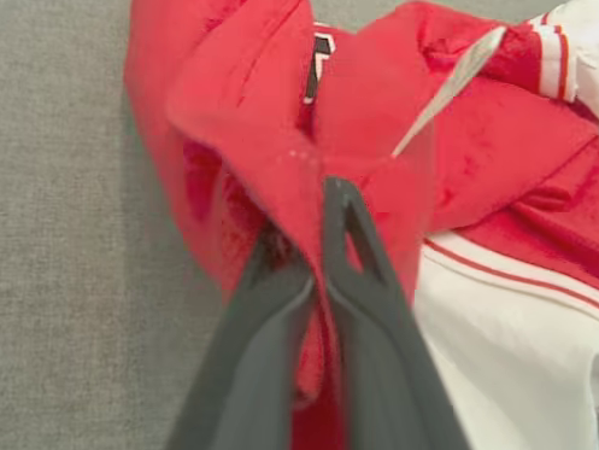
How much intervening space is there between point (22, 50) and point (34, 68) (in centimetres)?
1.2

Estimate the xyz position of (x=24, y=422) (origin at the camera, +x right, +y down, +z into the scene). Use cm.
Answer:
(-8.1, 5.8, 17.8)

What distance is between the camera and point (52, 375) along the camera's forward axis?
0.19 meters

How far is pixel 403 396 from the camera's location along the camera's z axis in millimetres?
68

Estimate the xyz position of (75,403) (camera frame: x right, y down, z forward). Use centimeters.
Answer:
(-6.8, 5.4, 18.4)

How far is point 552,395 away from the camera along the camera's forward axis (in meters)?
0.21

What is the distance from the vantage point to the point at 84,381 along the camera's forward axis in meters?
0.19

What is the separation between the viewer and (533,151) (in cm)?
26.6

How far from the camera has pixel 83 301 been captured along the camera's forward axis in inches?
7.85

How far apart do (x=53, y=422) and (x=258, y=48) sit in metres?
0.14

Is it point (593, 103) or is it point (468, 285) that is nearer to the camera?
point (468, 285)

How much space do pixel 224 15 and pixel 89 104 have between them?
0.07 meters

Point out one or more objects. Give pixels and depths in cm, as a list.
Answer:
- garment [491,185]: 24.9 cm

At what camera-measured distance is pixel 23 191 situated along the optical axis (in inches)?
8.37

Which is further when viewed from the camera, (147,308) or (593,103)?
(593,103)

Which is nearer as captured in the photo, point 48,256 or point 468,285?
point 48,256

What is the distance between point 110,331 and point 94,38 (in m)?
0.14

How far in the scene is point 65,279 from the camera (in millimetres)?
201
